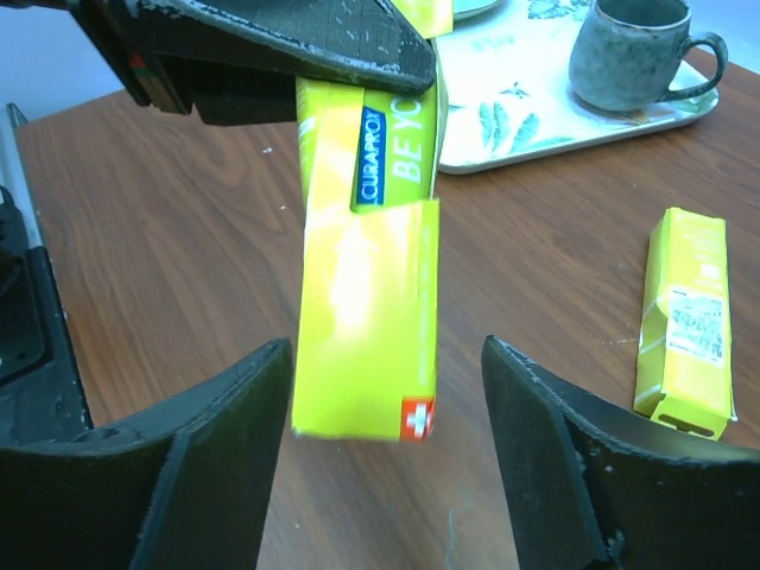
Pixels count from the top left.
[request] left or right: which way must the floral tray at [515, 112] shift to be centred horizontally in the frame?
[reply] Left
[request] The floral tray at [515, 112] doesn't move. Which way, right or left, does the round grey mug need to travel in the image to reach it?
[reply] Left
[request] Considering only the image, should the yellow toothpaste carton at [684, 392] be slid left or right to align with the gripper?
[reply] Left
